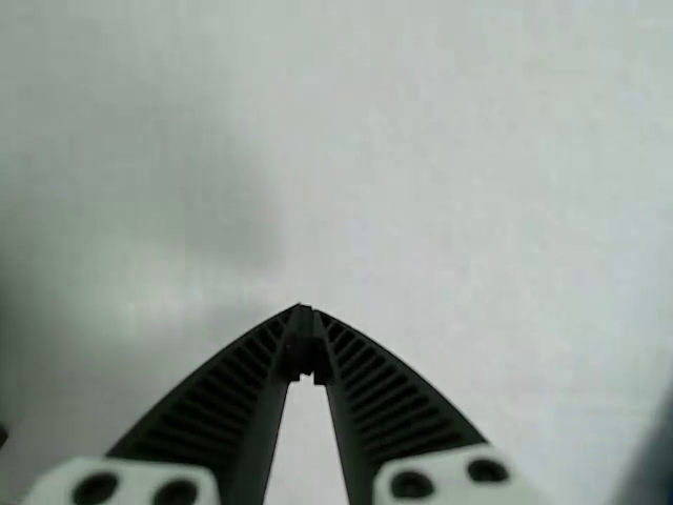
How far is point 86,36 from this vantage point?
0.123 meters

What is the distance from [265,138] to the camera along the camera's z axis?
0.131m

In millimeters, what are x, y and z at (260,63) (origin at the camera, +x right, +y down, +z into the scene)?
(-20, -49, 125)

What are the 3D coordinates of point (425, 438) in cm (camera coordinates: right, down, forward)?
(1.5, 3.2, 8.3)

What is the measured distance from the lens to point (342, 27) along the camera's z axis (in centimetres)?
12.2

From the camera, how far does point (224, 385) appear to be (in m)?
0.097

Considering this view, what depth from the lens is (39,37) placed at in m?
0.123

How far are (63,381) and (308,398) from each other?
0.081 m

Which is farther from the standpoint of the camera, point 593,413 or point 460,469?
point 593,413

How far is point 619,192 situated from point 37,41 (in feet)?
0.536

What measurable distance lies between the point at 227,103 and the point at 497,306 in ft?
0.326

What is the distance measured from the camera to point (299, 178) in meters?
0.134

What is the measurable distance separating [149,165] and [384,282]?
0.248 feet

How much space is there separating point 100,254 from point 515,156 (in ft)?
0.405

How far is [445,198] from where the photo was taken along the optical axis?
0.447ft

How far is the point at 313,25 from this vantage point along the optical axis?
122 mm

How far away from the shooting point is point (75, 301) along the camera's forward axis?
0.483 feet

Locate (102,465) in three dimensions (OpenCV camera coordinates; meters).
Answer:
(-0.036, 0.033, 0.073)

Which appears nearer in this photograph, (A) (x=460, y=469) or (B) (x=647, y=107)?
(A) (x=460, y=469)

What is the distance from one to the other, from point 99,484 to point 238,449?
22 millimetres
